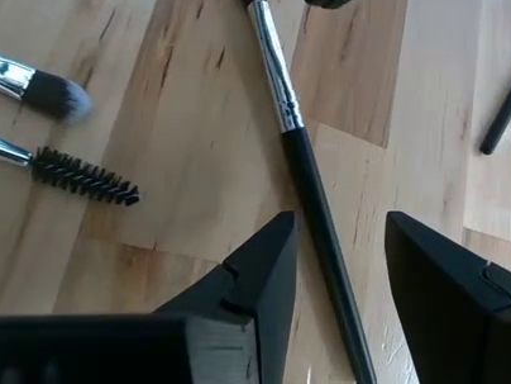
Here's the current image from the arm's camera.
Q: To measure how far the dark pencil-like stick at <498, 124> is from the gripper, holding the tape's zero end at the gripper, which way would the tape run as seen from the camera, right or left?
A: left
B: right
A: B
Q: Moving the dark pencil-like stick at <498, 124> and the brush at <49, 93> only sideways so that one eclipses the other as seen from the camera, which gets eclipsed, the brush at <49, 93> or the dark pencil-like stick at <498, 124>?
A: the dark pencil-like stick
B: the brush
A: A
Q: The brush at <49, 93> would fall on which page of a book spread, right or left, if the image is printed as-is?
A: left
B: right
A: A
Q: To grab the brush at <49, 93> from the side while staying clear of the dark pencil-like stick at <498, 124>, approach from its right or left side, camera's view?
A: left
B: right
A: A
